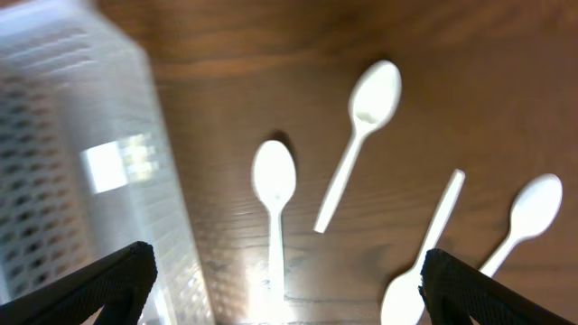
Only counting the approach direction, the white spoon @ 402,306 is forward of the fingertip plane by 5 inches.
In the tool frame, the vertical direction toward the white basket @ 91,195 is down.
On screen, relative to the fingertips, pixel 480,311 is lower.
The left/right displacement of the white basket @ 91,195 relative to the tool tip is 8 inches to the left.
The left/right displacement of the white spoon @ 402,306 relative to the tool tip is 4 inches to the right.
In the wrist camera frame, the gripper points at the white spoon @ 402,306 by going down.
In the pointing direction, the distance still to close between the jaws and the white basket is 7 inches.
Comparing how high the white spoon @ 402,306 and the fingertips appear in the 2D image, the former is lower.
